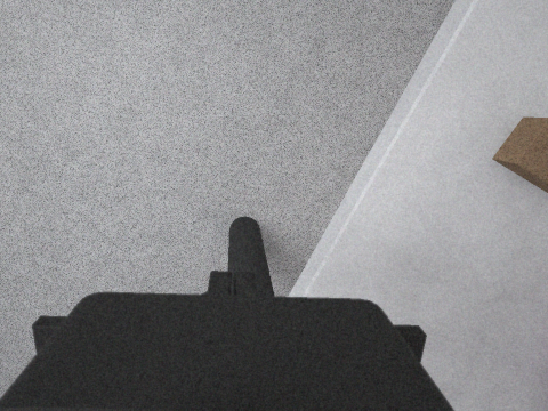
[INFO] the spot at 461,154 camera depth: 27.0 centimetres.
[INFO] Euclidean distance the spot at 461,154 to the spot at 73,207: 93.3 centimetres.
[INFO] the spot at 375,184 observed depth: 26.9 centimetres.
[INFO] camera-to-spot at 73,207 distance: 88.1 centimetres.
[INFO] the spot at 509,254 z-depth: 30.0 centimetres.
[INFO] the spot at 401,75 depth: 89.1 centimetres.
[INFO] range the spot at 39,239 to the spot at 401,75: 108.4 centimetres.
